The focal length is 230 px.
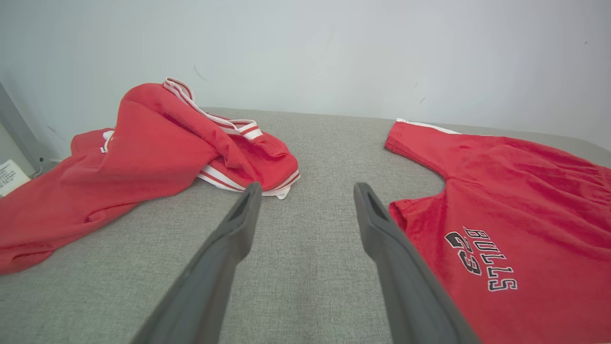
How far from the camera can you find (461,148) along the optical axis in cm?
32.9

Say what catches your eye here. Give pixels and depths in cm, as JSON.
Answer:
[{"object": "jersey", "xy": [157, 138], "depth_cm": 22.7}, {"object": "shorts", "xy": [515, 201], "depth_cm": 25.1}]

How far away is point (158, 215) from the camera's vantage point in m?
0.214

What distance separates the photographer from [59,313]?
0.149m

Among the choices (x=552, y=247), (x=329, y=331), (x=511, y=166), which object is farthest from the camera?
(x=511, y=166)

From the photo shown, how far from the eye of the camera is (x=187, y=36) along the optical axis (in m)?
0.513

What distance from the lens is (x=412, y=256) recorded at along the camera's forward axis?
67 mm

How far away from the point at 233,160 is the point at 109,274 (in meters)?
0.128

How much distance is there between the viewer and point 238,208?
91mm

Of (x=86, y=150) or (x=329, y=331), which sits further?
(x=86, y=150)

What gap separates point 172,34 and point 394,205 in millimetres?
574

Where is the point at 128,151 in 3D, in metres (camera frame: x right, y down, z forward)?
(-0.151, -0.011, 0.198)

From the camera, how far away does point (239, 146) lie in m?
0.235

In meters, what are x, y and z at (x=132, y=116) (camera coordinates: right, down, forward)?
(-0.180, -0.050, 0.243)

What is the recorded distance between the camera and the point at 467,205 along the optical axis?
0.783 ft

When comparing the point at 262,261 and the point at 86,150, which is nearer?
the point at 262,261

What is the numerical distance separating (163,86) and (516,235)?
430mm

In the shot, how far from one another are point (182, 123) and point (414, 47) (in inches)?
20.79
